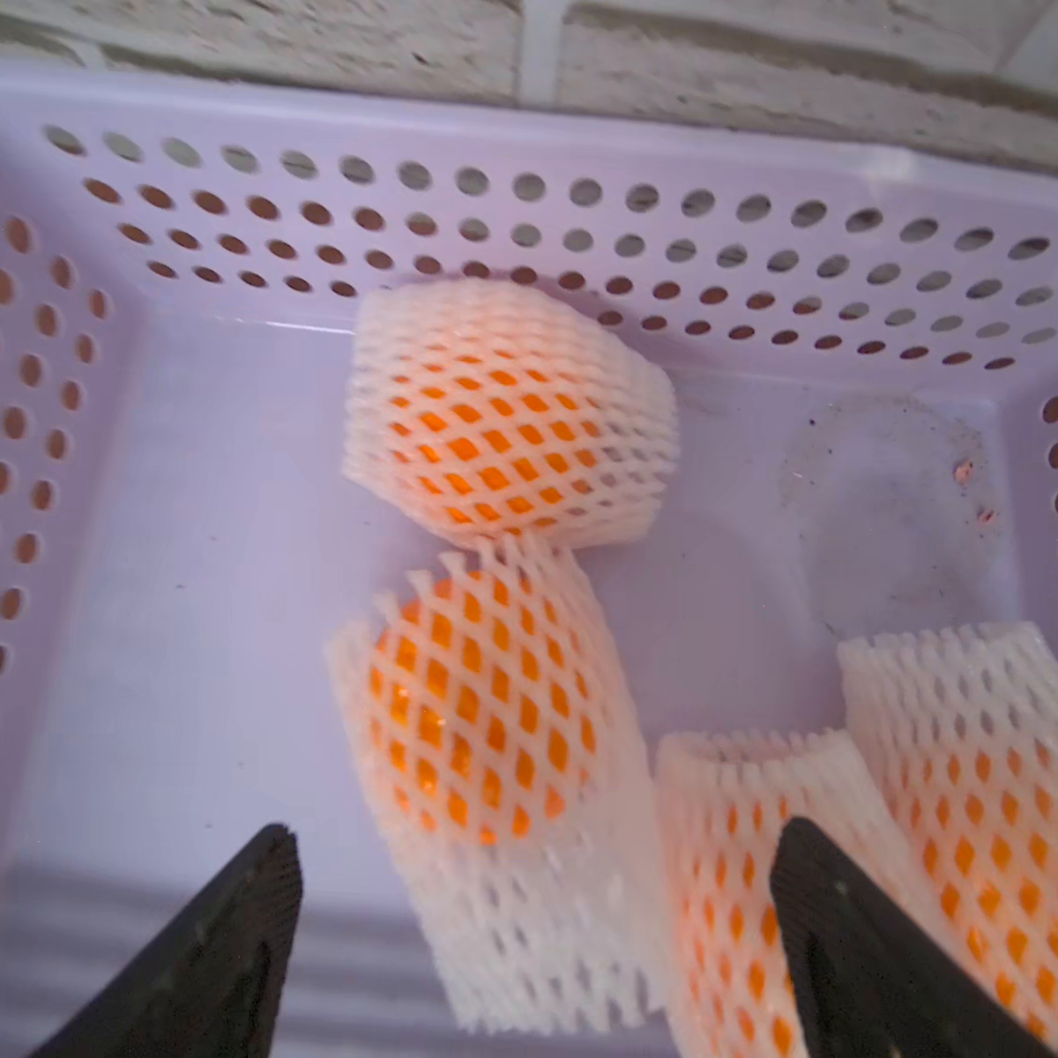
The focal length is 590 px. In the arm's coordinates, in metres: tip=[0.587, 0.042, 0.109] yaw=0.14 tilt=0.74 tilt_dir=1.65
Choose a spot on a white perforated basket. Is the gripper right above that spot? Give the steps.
White perforated basket: at (948, 350)
Where the gripper would land: (533, 813)
Error right in the image: about 0.134 m
Error up in the image: about 0.125 m
Image right, in the arm's axes = (cos(yaw), sin(yaw)) = (cos(0.14), sin(0.14)) = (0.990, 0.140)
Image up, in the arm's axes = (-sin(yaw), cos(yaw)) = (-0.140, 0.990)
Move = error right * image right + error up * image up = 0.134 * (0.990, 0.140) + 0.125 * (-0.140, 0.990) = (0.115, 0.143) m
New position = tip + move = (0.587, 0.042) + (0.115, 0.143) = (0.702, 0.185) m
Length of the move = sqrt(0.115^2 + 0.143^2) = 0.184 m
Lined up (within 0.02 m)? 0.184 >= 0.02, so no
